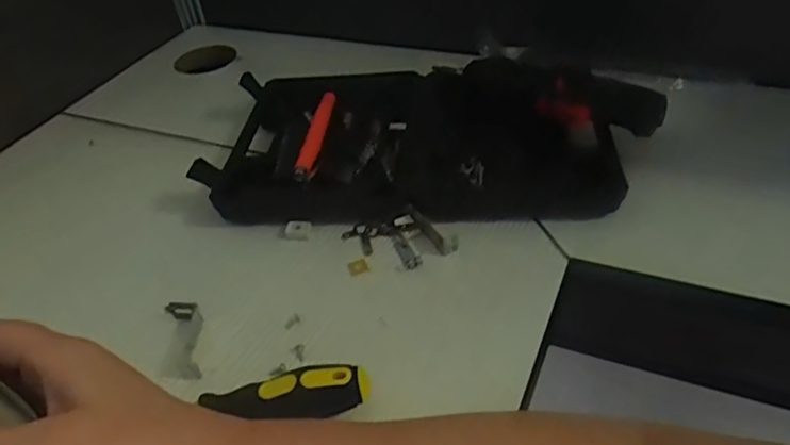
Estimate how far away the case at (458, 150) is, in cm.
54.9
